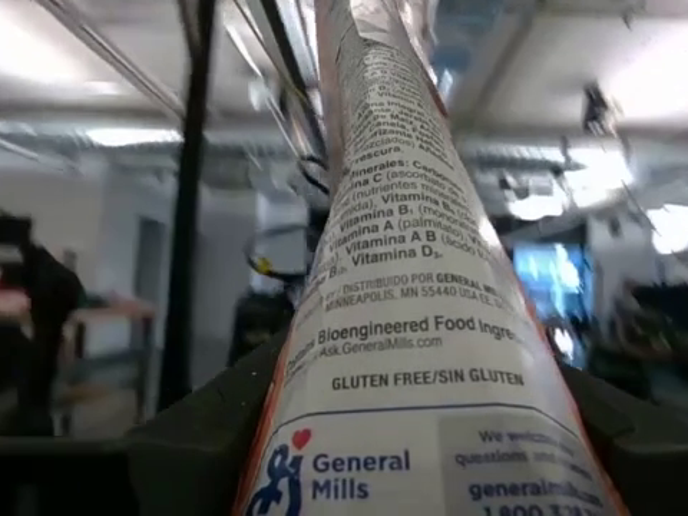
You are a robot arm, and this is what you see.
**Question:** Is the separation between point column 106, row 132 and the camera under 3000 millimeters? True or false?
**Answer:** False

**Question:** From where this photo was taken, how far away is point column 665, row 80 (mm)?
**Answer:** 2512 millimeters

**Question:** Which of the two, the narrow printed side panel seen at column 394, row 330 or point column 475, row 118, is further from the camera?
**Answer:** Point column 475, row 118

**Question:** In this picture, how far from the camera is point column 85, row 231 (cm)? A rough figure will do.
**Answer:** 433 centimeters

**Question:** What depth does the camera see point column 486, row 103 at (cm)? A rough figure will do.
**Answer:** 290 centimeters

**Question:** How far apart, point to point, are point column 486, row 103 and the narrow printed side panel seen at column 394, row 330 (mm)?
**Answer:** 3128 millimeters

